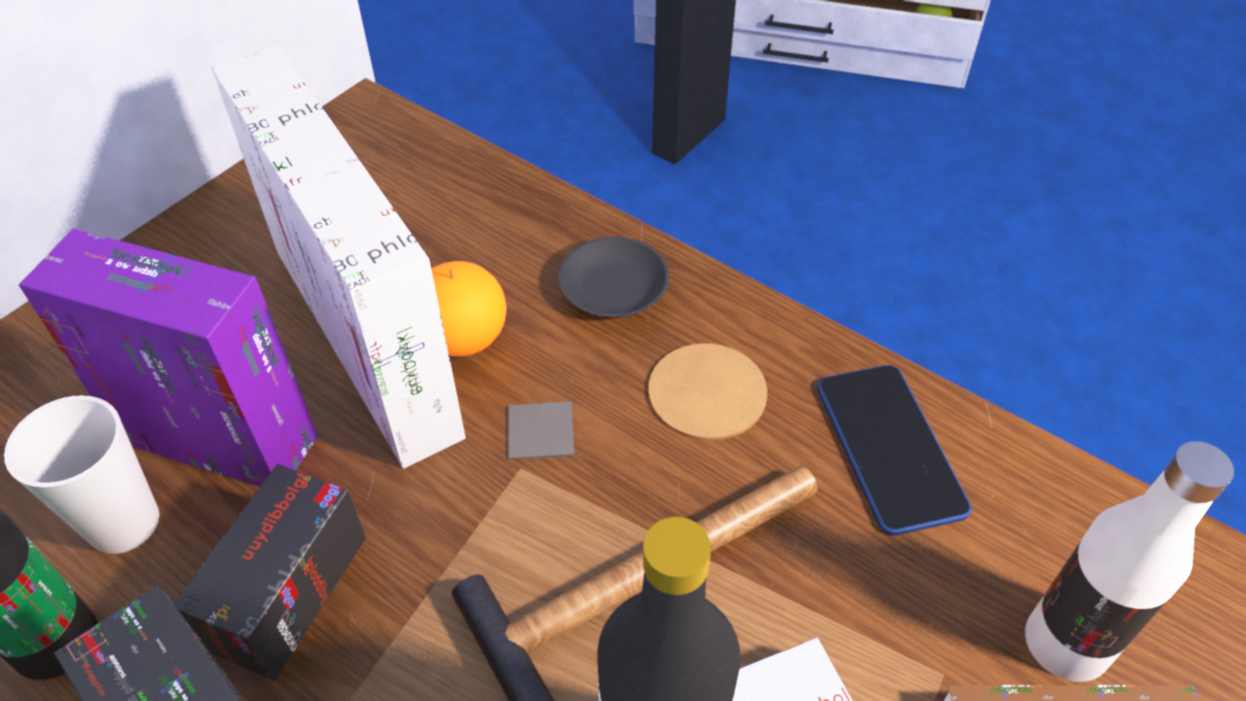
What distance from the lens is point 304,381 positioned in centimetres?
90.7

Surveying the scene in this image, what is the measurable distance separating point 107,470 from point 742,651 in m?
0.463

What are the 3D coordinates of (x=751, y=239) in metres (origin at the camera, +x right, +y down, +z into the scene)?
(0.248, -0.214, 2.032)

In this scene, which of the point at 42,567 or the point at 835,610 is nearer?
the point at 42,567

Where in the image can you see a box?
(175, 353)

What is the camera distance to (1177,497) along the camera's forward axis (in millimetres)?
585

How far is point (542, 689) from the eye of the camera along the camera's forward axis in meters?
0.708

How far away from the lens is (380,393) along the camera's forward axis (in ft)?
2.542

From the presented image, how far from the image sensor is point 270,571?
0.713 metres

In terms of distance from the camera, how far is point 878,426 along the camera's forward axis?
0.865 metres

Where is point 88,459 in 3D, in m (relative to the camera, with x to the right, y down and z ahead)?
(-0.405, 0.082, 0.793)

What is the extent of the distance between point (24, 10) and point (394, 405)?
1.450 ft

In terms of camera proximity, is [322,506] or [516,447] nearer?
[322,506]

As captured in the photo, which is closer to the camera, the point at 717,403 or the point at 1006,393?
the point at 717,403

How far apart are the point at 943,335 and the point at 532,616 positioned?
1321 mm

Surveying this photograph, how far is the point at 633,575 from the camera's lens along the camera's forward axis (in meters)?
0.761

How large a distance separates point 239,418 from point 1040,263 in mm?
1646

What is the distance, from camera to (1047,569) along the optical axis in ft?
2.597
